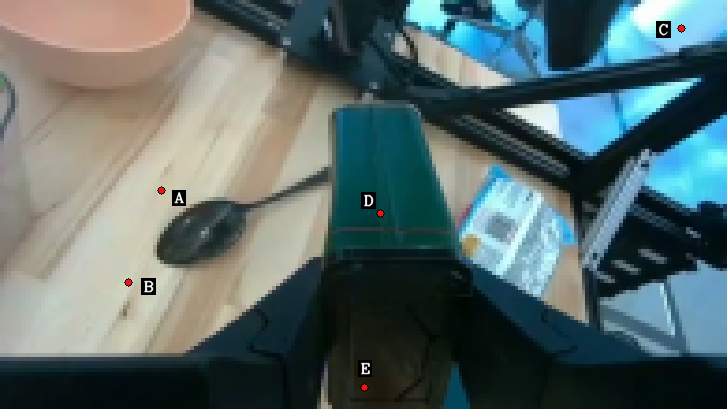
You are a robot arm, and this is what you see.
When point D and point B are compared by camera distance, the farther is point B.
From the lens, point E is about ten centimetres away.
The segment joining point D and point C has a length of four hundred fifty-five centimetres.
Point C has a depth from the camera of three hundred forty-five centimetres.
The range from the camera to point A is thirty-two centimetres.
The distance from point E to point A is twenty-eight centimetres.
